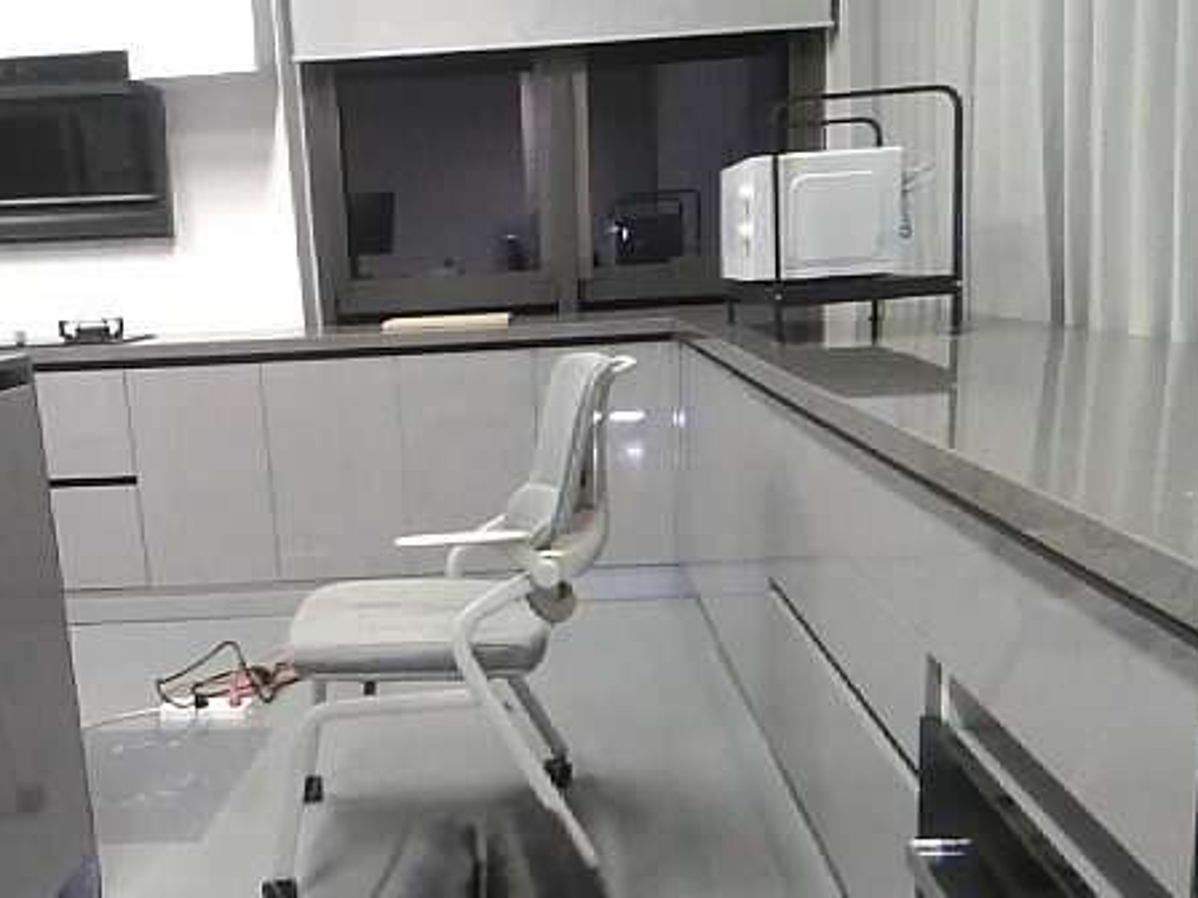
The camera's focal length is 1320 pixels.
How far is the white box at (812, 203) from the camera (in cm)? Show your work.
Physical size ≈ 23.4 cm
Edges: (810, 153), (815, 276)
Size in the image = √((815 - 810)² + (276 - 153)²) = 123 px
Distance from the camera = focal length × physical size / size in the image = 1320 × 23.4 / 123 = 251.1 cm
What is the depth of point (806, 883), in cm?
216.9
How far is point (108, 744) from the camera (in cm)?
296.9
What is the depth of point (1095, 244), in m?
2.467
